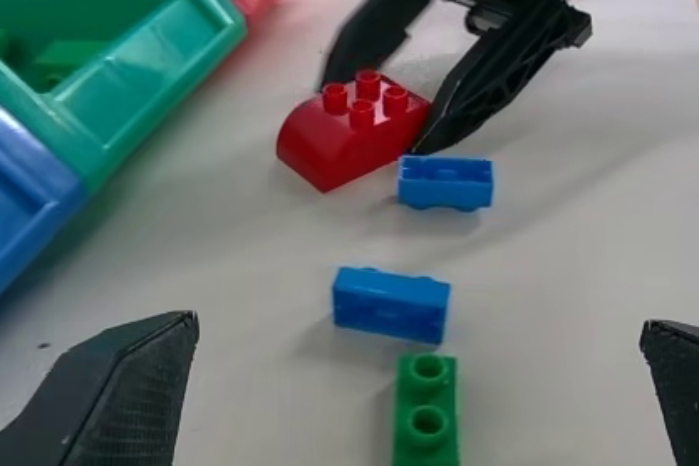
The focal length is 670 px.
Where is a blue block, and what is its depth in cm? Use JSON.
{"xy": [377, 302], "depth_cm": 18.7}
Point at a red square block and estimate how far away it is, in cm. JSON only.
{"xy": [354, 128], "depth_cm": 23.5}
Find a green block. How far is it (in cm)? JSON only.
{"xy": [426, 411], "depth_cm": 15.8}
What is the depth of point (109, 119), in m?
0.213
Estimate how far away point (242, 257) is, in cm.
21.6
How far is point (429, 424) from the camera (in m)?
0.160
